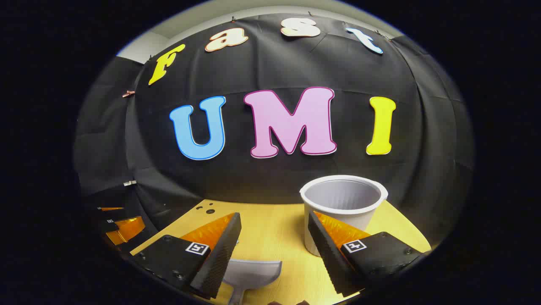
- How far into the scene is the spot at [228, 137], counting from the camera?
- 587 mm
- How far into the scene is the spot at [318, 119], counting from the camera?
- 498 mm
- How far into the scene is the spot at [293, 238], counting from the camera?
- 410 mm
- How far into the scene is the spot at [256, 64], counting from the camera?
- 470 mm
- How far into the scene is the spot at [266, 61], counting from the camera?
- 456 mm
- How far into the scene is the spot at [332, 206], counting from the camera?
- 386 mm
